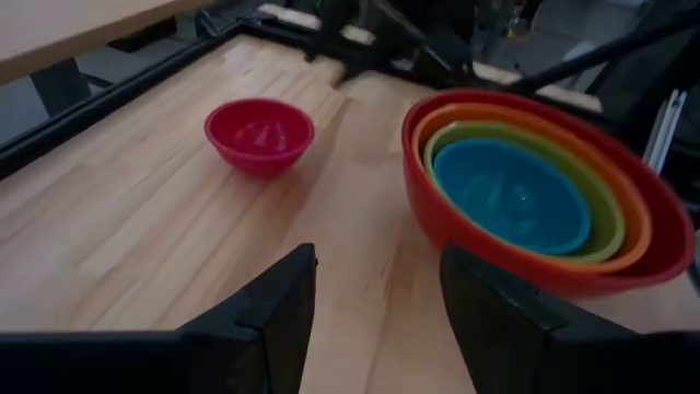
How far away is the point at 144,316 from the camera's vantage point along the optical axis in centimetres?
27.1

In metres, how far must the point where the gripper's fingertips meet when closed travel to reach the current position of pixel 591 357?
0.064

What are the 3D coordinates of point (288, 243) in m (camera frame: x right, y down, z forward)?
(-0.063, 0.042, 0.346)

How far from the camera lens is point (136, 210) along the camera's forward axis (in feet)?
1.118

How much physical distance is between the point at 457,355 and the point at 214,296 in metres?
0.208

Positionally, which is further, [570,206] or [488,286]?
[570,206]

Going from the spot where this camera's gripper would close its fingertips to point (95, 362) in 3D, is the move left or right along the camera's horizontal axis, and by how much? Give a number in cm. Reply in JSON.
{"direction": "left", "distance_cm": 3.6}

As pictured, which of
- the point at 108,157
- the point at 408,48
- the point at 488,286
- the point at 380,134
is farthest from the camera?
the point at 380,134

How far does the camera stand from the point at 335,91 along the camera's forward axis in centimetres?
58.7

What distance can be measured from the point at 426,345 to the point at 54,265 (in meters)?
0.313

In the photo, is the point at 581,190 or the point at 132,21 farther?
the point at 132,21

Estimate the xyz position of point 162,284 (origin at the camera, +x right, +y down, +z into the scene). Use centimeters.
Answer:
(-15.8, 6.9, 29.2)

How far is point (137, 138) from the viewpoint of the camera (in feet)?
1.370

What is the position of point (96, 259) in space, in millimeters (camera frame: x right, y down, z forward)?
(-217, 50, 297)

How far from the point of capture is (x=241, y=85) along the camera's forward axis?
1.791 ft

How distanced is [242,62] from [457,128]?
402 millimetres

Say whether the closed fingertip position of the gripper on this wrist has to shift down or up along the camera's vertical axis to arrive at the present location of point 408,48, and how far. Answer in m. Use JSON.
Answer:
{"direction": "up", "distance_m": 0.151}

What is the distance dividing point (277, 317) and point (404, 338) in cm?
25.7

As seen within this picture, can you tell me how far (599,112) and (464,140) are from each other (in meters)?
0.431

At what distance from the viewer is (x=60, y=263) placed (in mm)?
290

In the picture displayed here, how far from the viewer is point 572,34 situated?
11.573 feet

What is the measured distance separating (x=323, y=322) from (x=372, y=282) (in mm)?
61

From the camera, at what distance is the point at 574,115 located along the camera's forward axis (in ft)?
2.115

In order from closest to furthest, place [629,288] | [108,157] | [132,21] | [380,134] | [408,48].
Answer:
[629,288]
[408,48]
[108,157]
[380,134]
[132,21]

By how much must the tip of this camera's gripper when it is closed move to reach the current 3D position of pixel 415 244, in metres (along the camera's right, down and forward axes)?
(0.056, 0.027, 0.265)

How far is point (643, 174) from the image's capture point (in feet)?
1.157

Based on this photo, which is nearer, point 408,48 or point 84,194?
point 408,48
